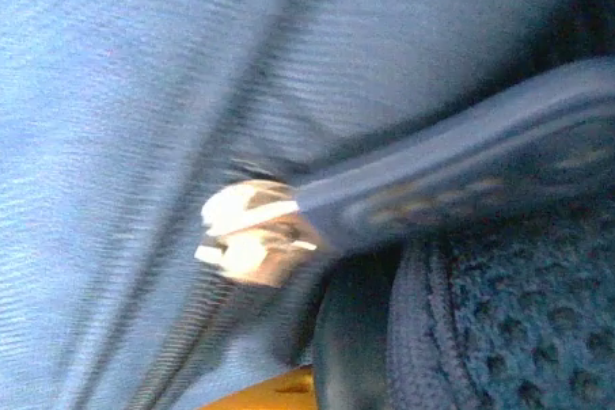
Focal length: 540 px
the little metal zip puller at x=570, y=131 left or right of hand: right
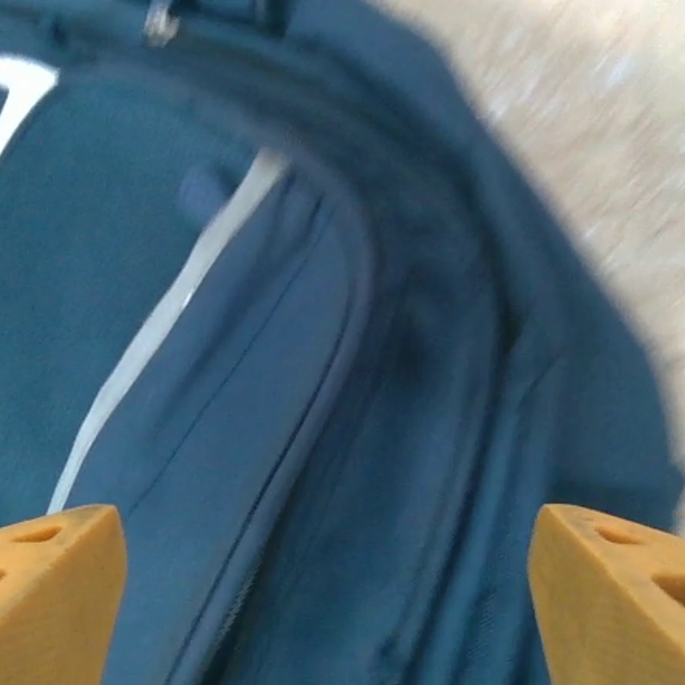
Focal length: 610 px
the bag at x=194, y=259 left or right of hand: left
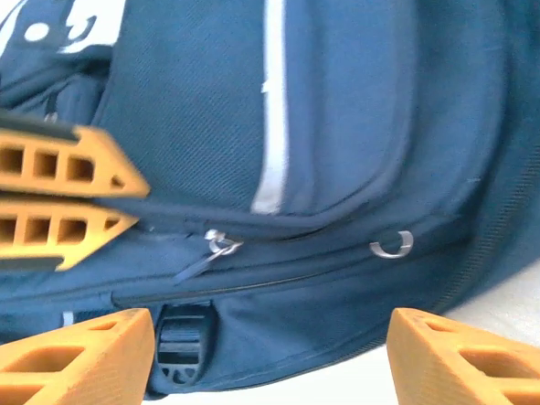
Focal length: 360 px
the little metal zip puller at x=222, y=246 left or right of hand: left
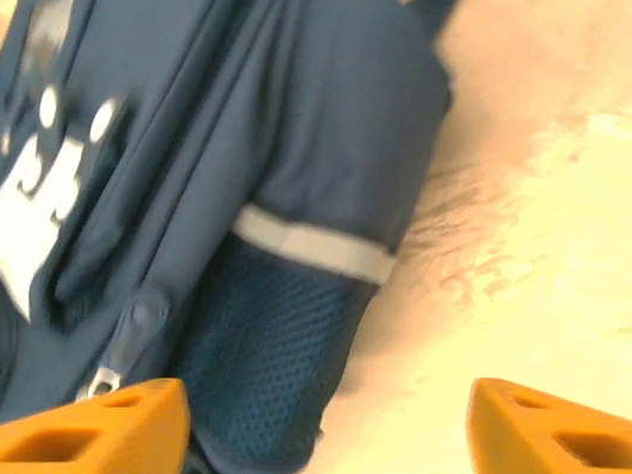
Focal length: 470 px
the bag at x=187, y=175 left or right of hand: left
